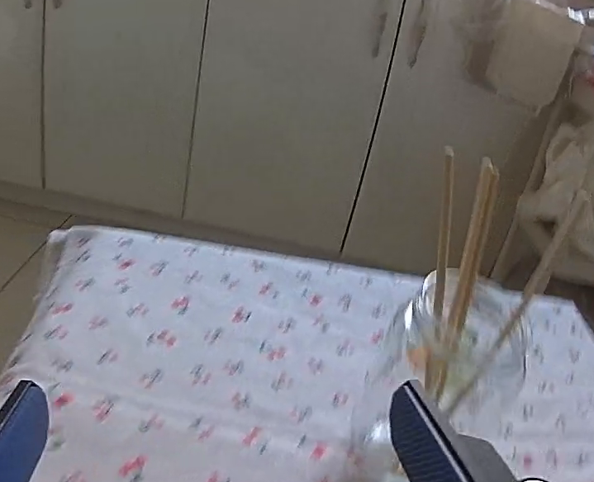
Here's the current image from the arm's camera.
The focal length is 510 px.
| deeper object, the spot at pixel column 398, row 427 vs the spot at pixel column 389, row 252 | The spot at pixel column 389, row 252 |
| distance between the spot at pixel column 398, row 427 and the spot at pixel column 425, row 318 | 14.3 cm |
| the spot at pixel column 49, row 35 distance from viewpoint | 95.6 cm |
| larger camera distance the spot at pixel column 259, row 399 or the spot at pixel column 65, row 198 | The spot at pixel column 65, row 198 |
